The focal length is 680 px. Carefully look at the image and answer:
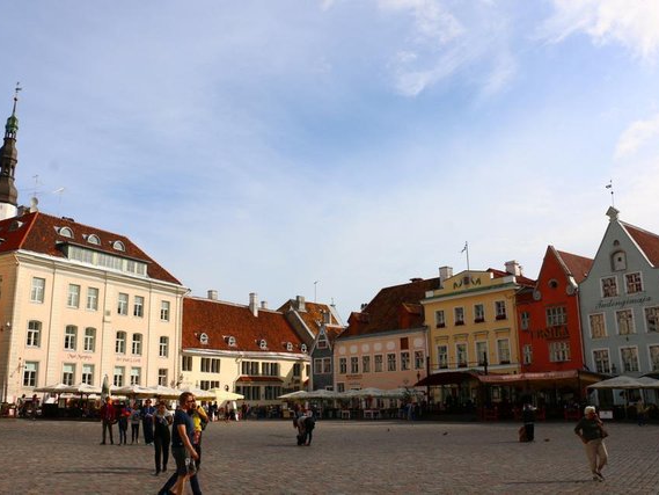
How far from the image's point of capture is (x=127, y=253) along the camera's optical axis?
5656cm

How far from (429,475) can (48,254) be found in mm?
41926

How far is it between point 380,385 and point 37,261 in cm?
2846

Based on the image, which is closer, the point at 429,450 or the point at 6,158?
the point at 429,450

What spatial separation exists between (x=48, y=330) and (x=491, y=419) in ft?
99.9

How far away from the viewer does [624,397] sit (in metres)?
41.5

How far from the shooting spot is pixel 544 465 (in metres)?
15.4

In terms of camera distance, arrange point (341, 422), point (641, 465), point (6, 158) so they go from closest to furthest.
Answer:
1. point (641, 465)
2. point (341, 422)
3. point (6, 158)

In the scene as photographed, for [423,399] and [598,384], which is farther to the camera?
[423,399]

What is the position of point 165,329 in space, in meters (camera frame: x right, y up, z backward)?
(-13.81, -6.91, -57.12)

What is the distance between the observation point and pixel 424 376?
53.9m

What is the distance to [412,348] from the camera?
182ft

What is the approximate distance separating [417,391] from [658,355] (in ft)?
60.3

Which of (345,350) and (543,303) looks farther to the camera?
(345,350)

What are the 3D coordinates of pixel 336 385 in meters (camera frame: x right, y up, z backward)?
(0.62, -12.31, -60.88)

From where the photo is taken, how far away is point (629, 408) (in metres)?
37.4

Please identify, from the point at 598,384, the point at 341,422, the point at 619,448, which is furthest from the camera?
the point at 341,422

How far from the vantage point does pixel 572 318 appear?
4594 centimetres

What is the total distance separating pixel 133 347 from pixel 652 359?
37408mm

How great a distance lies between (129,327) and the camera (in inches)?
2124

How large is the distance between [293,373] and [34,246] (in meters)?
29.6

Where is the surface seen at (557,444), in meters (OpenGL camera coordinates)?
(7.16, -6.18, -21.46)

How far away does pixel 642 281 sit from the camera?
42967 mm
